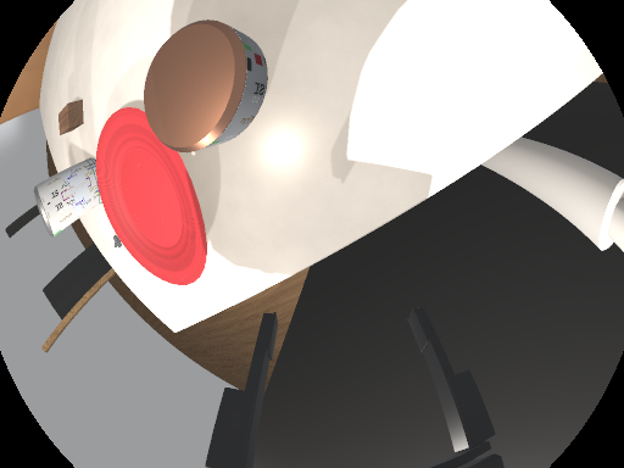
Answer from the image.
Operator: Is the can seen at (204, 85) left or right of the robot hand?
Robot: left
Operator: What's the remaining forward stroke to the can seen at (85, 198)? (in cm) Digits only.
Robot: 5.2
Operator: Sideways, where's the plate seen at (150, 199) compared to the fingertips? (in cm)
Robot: left 19.4
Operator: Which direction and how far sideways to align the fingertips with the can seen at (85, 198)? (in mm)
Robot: left 323
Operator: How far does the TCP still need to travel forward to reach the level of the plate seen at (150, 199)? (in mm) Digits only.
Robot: 64
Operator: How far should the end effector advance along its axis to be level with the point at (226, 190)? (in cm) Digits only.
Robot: 4.8
